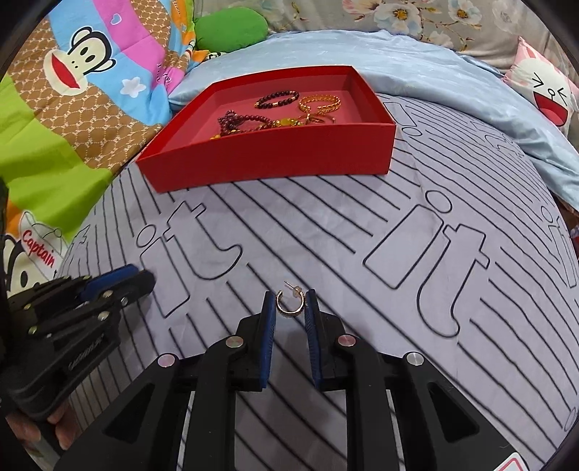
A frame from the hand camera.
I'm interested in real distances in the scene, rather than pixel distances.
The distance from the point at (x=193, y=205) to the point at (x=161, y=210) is 1.6 inches.
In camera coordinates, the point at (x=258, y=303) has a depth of 5.3 inches.
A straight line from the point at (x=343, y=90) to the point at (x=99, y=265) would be 16.5 inches long.
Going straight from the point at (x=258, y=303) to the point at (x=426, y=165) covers 7.6 inches.
